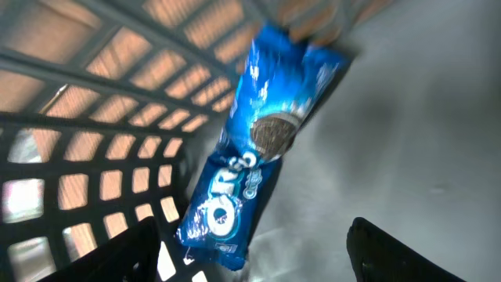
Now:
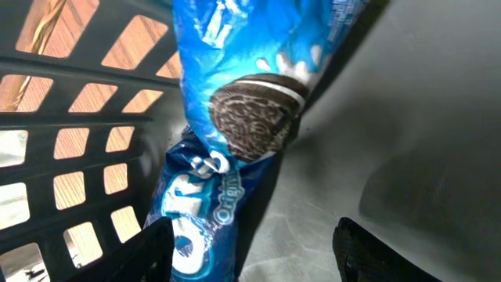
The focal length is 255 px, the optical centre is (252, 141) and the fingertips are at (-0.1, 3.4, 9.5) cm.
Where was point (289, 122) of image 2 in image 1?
[289, 138]
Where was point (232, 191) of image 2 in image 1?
[254, 179]
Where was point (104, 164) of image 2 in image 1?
[161, 164]
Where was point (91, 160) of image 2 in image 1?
[155, 160]
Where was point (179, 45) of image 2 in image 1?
[239, 96]
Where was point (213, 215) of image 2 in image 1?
[242, 193]
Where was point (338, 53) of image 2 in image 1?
[316, 100]
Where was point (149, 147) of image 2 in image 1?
[187, 156]
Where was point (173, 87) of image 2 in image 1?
[216, 117]
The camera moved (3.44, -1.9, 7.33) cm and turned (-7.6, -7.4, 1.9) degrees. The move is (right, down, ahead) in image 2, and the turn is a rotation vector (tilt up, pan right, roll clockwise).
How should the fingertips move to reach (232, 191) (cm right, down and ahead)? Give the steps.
Match in image 1: (254, 179)
Lens distortion: small
Corrected for the turn = (254, 179) rotated by (7.6, 7.4, -1.9) degrees = (288, 144)
Shift in x = 288 - 232 = 56 px
Pixels from centre = 288 - 252 = 36 px
Depth = (focal length · move right - pixels from centre · move ahead) / shift = (255 · 3.44 - 36 · 7.33) / 56 = (877.2 - 263.88) / 56 = 613.32 / 56 = 11.0 cm
Right of the camera = (x - centre x) · depth / focal length = (232 - 252) · 11.0 / 255 = -0.9 cm
Down from the camera = (y - centre y) · depth / focal length = (191 - 141) · 11.0 / 255 = 2.2 cm
Offset = (right, down, depth) - fingertips = (-0.9, 2.2, 11.0) - (-0.1, 3.4, 9.5) = (-0.8, -1.2, 1.5) cm
Is that point where the fingertips would close? no
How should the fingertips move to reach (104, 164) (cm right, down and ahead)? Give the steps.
Match in image 1: (161, 164)
Lens distortion: small
Corrected for the turn = (161, 164) rotated by (7.6, 7.4, -1.9) degrees = (197, 132)
Shift in x = 197 - 104 = 93 px
Pixels from centre = 197 - 252 = -55 px
Depth = (focal length · move right - pixels from centre · move ahead) / shift = (255 · 3.44 - (-55) · 7.33) / 93 = (877.2 - (-403.15)) / 93 = 1280.35 / 93 = 13.8 cm
Right of the camera = (x - centre x) · depth / focal length = (104 - 252) · 13.8 / 255 = -8.0 cm
Down from the camera = (y - centre y) · depth / focal length = (164 - 141) · 13.8 / 255 = 1.2 cm
Offset = (right, down, depth) - fingertips = (-8.0, 1.2, 13.8) - (-0.1, 3.4, 9.5) = (-7.9, -2.2, 4.3) cm
Is that point where the fingertips would close? no
